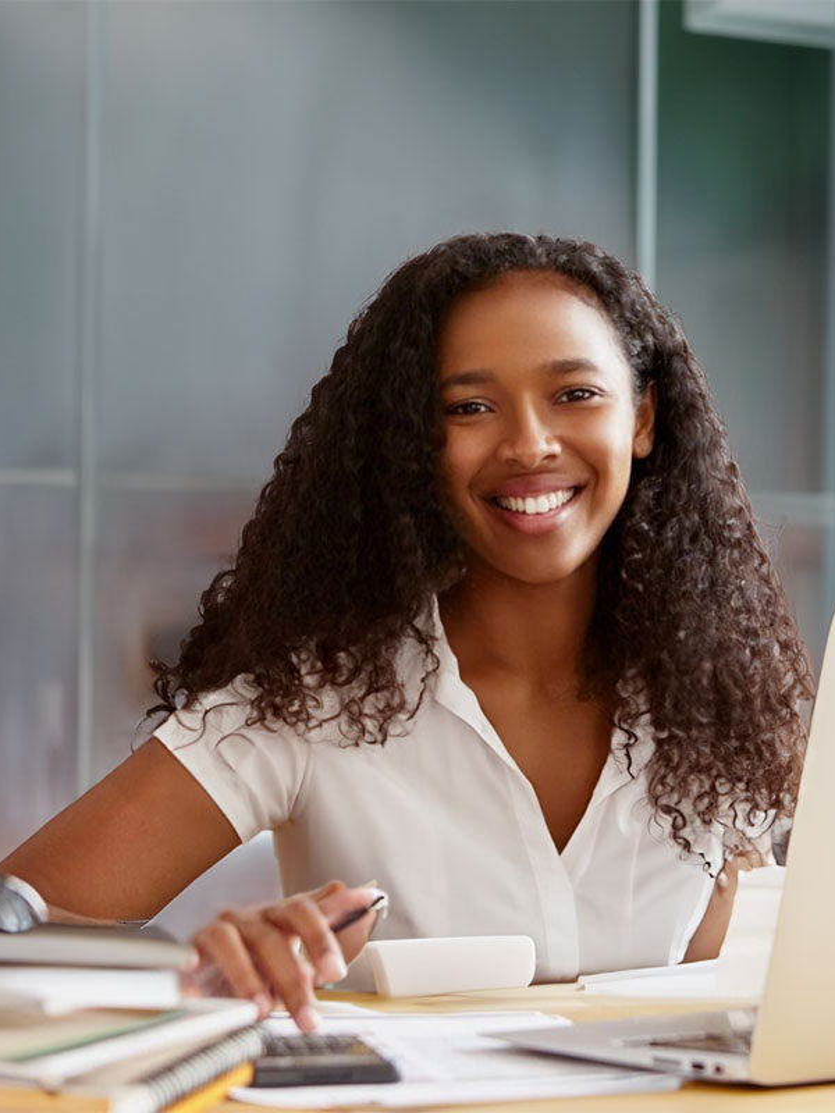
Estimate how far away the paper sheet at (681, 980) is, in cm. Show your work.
Edges: (587, 995), (783, 868)
True size: about 10.1 cm
Size in the image = sqrt((783 - 587)^2 + (995 - 868)^2) = 234 px
Focal length: about 2750 px
Depth = focal length * true size / size in the image = 2750 * 10.1 / 234 = 118.7 cm
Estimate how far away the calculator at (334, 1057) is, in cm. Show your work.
Edges: (251, 1077), (398, 1071)
True size: about 6.3 cm
Size in the image = sqrt((398 - 251)^2 + (1077 - 1071)^2) = 147 px
Depth = focal length * true size / size in the image = 2750 * 6.3 / 147 = 117.9 cm
